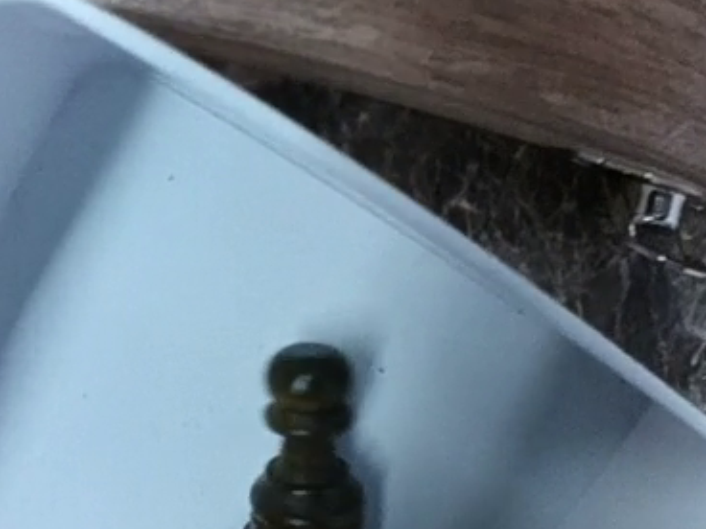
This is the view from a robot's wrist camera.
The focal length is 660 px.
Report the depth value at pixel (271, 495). About 0.087 m.
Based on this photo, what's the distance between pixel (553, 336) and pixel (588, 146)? About 0.035 m.
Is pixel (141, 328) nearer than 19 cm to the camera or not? Yes.
